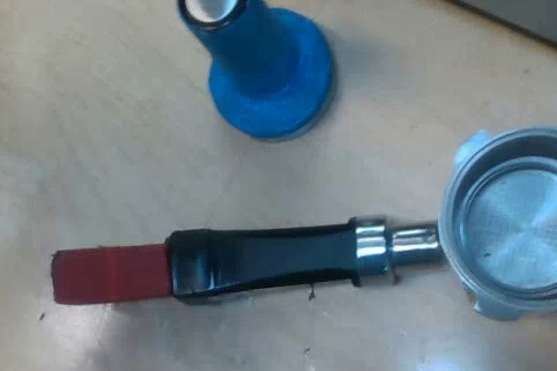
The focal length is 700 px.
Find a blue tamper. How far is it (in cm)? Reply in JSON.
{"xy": [270, 75], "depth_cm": 25.7}
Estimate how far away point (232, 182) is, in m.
0.288
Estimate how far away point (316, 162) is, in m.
0.282
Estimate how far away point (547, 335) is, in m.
0.256
